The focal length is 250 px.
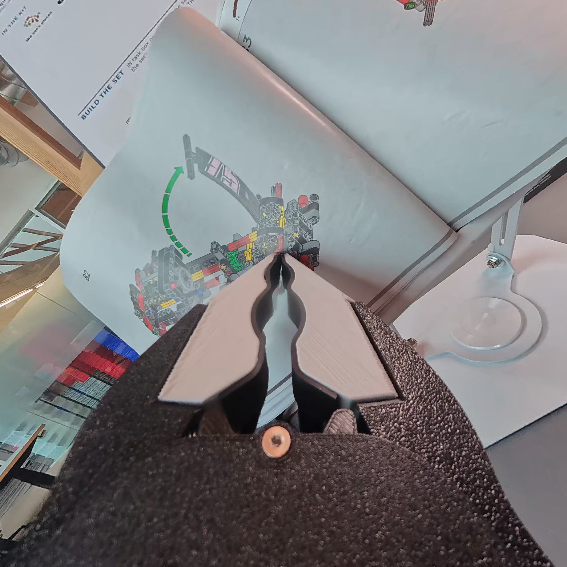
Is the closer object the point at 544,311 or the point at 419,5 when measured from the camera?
the point at 419,5

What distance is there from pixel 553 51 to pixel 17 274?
4.956m

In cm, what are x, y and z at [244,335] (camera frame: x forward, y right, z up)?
(8.3, -1.3, -1.7)

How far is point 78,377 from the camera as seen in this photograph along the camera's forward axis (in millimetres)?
4082

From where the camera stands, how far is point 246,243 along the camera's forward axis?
0.503 ft

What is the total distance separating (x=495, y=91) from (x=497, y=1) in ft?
0.136

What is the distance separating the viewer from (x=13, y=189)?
2.881 metres

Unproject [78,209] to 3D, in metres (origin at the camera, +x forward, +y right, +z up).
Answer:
(0.179, -0.145, 0.053)

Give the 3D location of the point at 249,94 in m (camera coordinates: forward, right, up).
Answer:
(0.137, -0.018, 0.105)

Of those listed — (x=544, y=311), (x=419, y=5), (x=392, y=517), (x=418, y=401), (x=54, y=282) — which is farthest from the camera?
(x=54, y=282)

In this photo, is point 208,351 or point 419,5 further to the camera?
point 419,5

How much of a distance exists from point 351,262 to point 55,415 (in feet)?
19.562

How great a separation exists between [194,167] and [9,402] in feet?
19.318

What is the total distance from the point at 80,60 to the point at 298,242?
215 mm

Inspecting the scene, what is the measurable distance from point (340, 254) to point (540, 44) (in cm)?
13.7

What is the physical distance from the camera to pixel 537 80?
12.2 centimetres

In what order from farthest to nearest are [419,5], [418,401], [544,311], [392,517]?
[544,311], [419,5], [418,401], [392,517]

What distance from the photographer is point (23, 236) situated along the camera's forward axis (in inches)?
128.50

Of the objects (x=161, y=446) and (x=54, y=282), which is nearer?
(x=161, y=446)

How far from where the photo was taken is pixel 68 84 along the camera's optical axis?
0.608ft

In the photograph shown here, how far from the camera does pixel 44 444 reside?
4.105 m

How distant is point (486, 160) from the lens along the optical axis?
127 mm

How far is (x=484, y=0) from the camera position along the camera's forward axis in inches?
4.79
